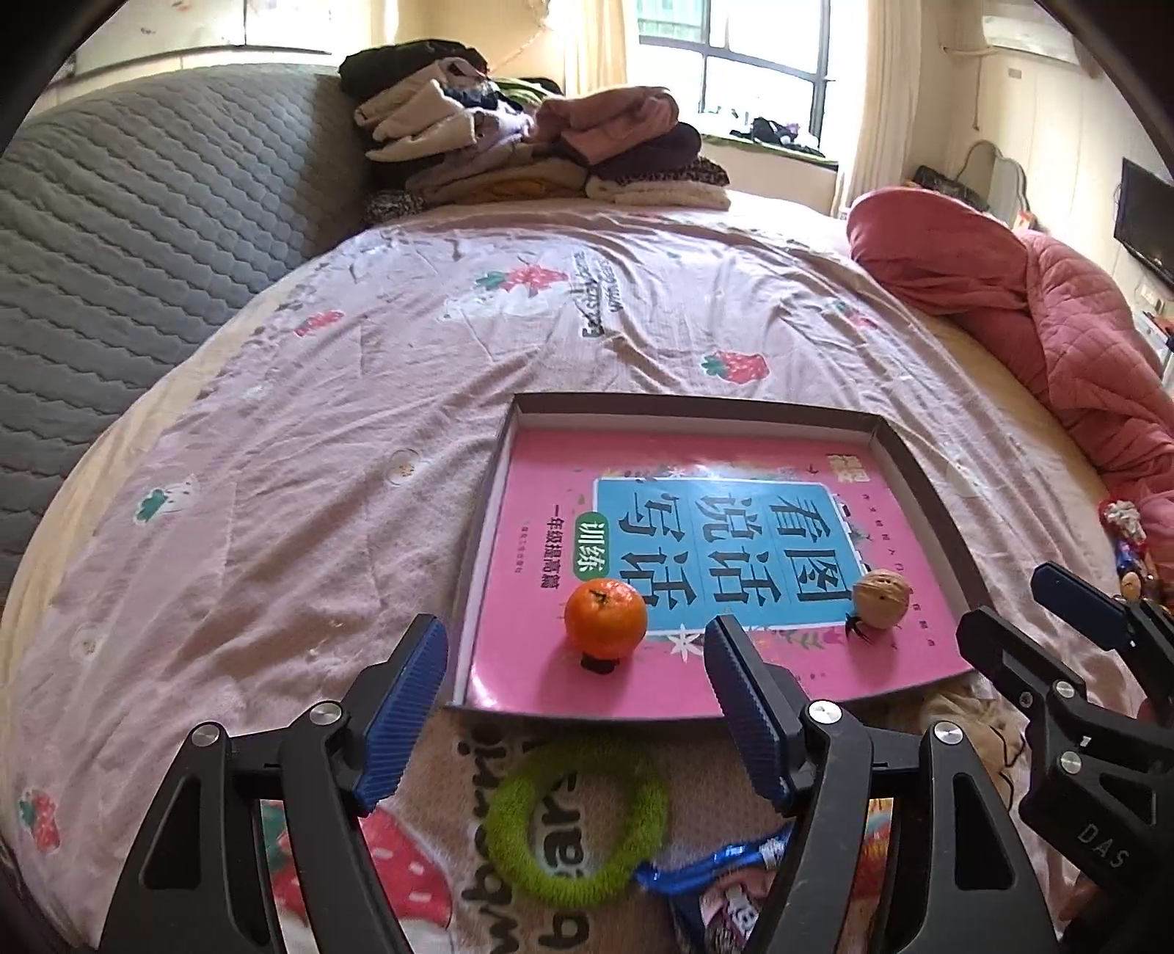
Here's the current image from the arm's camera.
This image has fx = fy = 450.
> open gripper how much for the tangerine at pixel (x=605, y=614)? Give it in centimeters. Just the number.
3.7
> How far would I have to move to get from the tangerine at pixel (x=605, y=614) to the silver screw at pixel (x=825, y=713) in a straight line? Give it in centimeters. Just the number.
12.9
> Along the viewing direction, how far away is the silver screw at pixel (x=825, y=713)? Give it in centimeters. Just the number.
7.1
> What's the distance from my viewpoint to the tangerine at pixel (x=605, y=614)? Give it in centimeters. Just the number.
19.5
